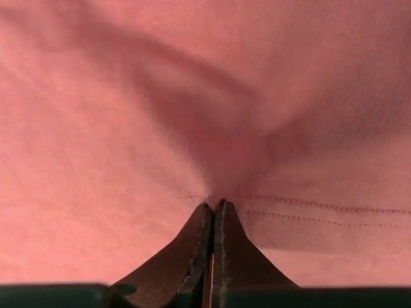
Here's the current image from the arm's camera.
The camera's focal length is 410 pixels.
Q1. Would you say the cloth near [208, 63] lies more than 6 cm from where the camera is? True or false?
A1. True

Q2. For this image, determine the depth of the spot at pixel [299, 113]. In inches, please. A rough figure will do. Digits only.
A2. 6

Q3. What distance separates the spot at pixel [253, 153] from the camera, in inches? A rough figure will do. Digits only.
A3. 6

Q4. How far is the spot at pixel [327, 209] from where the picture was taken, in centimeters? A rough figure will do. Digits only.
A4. 16

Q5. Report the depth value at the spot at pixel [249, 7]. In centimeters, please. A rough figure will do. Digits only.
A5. 13

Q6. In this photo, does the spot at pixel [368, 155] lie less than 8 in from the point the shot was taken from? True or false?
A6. True

